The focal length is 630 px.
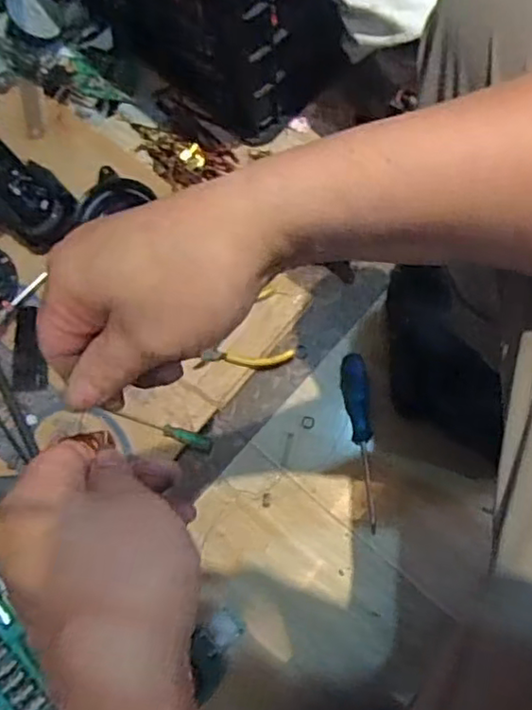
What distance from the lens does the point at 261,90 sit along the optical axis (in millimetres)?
772

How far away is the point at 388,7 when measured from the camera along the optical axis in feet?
2.048

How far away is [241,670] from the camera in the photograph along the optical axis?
640 millimetres

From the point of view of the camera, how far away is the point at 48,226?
74.8 cm

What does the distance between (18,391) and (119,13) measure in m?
0.491

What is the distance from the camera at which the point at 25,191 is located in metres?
0.752

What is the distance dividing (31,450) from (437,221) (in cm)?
60.2

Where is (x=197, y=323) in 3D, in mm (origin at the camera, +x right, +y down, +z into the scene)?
(-27, -12, 259)

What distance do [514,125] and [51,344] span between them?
215 mm

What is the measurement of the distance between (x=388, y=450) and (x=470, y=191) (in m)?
0.486

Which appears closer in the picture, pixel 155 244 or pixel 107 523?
pixel 107 523

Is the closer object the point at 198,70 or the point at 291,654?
the point at 291,654

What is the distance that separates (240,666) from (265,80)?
2.167 feet

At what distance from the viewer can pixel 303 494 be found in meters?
0.700

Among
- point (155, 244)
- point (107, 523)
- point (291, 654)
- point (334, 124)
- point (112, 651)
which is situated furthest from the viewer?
point (334, 124)

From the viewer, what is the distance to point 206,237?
0.248 m

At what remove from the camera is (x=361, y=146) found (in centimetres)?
25.1

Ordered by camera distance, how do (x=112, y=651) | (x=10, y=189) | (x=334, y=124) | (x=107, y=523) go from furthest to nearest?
(x=334, y=124)
(x=10, y=189)
(x=107, y=523)
(x=112, y=651)

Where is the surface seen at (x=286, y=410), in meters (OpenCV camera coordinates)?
(0.026, 0.066, 0.732)

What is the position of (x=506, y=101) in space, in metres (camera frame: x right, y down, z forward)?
(0.099, -0.103, 0.258)

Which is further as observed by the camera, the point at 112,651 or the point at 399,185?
the point at 399,185

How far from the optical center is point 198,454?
717 mm

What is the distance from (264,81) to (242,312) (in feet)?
1.953
